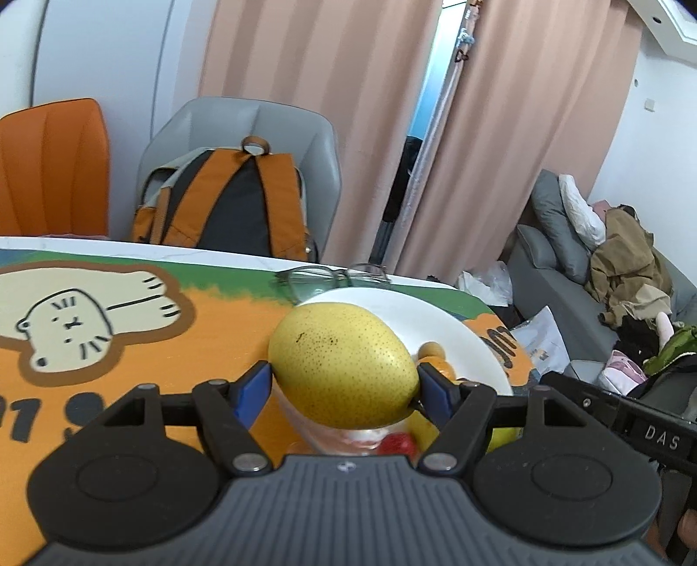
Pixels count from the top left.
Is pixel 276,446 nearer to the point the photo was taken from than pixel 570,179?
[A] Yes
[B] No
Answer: A
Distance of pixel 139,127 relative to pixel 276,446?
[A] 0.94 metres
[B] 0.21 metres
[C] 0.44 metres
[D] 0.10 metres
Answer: A
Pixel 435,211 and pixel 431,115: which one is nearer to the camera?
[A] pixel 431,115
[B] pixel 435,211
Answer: A
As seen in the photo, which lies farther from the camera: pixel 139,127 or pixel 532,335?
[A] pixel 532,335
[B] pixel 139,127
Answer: A
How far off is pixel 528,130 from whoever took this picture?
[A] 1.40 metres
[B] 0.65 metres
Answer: A
